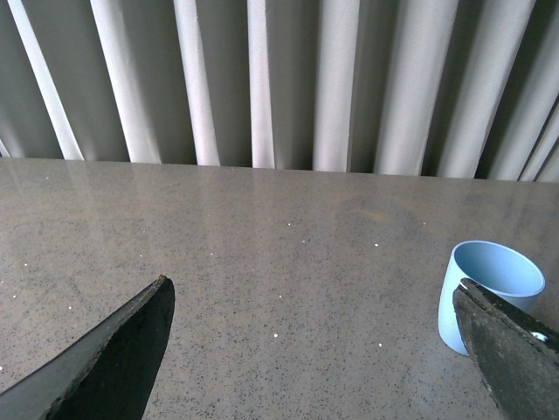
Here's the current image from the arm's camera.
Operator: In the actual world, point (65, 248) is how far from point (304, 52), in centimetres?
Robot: 51.3 centimetres
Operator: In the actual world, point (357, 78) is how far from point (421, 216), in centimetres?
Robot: 27.4 centimetres
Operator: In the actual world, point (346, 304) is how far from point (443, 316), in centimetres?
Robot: 10.7 centimetres
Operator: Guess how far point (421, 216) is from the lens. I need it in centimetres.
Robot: 59.0 centimetres
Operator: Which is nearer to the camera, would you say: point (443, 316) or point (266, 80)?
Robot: point (443, 316)
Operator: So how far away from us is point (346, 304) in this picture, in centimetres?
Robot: 41.8 centimetres
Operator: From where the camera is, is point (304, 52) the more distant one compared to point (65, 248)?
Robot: yes
